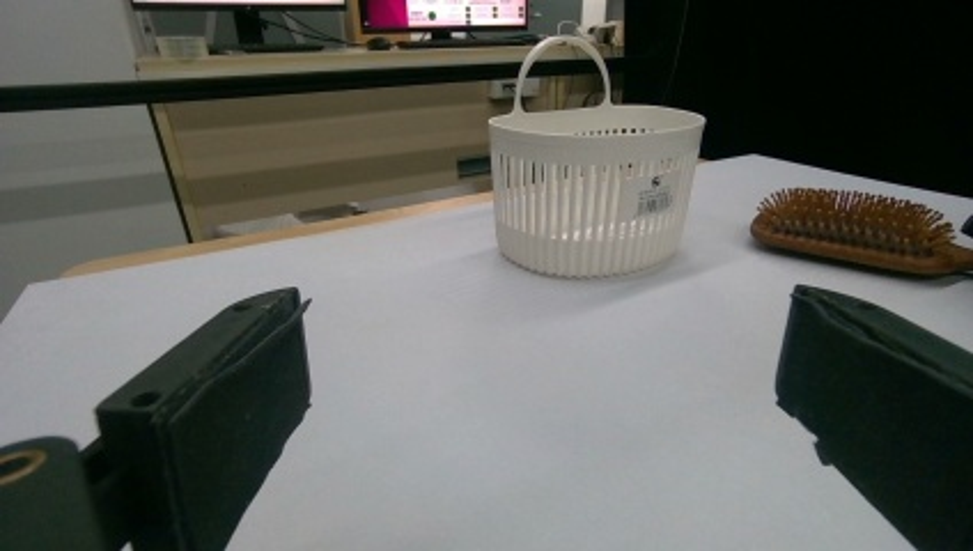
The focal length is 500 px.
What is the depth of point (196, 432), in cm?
6.0
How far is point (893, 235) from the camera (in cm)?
34.5
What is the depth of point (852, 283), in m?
0.342
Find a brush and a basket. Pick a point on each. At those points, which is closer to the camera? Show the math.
Brush: at (857, 223), depth ≈ 35.9 cm
Basket: at (595, 189), depth ≈ 31.9 cm
Comparison: 31.9 < 35.9
Closer: basket
